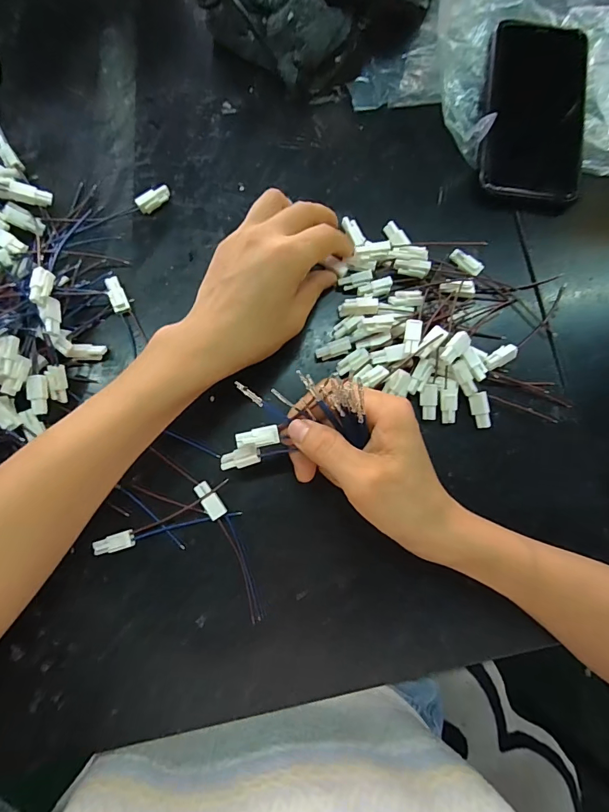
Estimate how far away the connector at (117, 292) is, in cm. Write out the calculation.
Edge pixels: (109, 277), (124, 313)
True size ≈ 2.8 cm
Size in the image = √((124 - 109)² + (313 - 277)²) = 39 px
Focal length ≈ 420 px
Depth = focal length × true size / size in the image = 420 × 2.8 / 39 = 30.2 cm
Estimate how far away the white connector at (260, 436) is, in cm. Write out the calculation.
Edge pixels: (235, 442), (279, 433)
True size ≈ 2.6 cm
Size in the image = √((279 - 235)² + (442 - 433)²) = 45 px
Depth = focal length × true size / size in the image = 420 × 2.6 / 45 = 24.3 cm
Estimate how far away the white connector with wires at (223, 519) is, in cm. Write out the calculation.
Edge pixels: (217, 486), (253, 624)
True size ≈ 9.3 cm
Size in the image = √((253 - 217)² + (624 - 486)²) = 143 px
Depth = focal length × true size / size in the image = 420 × 9.3 / 143 = 27.3 cm
